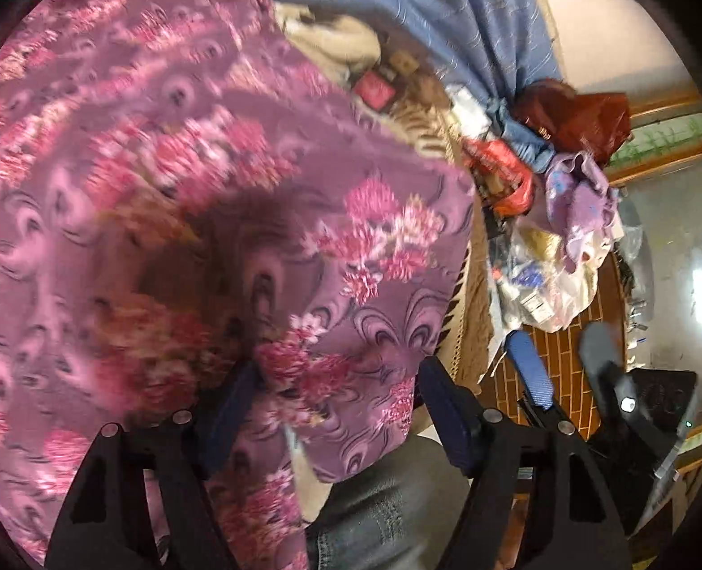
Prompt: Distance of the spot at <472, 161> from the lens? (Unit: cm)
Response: 41.8 centimeters from the camera.

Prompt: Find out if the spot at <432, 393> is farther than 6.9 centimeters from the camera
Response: yes

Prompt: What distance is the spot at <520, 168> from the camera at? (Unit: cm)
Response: Close to 40.2 centimeters.

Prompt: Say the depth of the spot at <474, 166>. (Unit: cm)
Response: About 42.1 centimeters from the camera.

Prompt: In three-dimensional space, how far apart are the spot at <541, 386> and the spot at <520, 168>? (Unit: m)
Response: ~0.426 meters

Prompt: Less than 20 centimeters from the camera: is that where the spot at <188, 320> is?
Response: yes

